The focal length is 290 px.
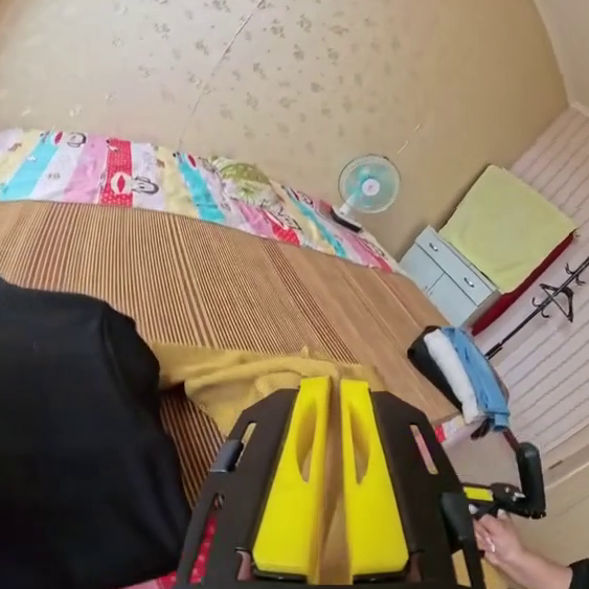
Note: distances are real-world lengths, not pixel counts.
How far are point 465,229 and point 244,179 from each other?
2.156m

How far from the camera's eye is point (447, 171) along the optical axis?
242.0cm

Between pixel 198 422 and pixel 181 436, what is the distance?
37 mm

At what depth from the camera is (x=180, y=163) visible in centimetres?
140.4

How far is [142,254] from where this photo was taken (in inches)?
28.13

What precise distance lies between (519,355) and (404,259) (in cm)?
149.5

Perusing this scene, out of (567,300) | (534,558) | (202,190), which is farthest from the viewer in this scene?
(567,300)

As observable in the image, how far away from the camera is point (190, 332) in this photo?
1.928ft

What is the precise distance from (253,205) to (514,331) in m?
2.475

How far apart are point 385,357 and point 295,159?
149.2cm

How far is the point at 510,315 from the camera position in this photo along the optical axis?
237.9 cm

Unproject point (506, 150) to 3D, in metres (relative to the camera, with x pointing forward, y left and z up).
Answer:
(2.421, -2.008, 1.643)

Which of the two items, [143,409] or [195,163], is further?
[195,163]

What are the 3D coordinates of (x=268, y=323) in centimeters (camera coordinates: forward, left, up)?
(74.1, 6.5, -7.1)

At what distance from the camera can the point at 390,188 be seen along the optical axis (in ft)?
6.062

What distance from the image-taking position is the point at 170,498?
234mm

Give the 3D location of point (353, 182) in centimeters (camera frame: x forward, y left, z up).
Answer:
(186.8, -34.9, 73.3)

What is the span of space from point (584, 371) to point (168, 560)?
3195 millimetres

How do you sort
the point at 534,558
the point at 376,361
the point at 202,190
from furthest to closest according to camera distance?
the point at 202,190 > the point at 376,361 > the point at 534,558

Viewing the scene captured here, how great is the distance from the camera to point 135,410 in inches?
11.19

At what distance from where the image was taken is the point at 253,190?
148.1cm

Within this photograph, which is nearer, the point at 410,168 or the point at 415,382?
the point at 415,382

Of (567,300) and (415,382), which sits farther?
(567,300)
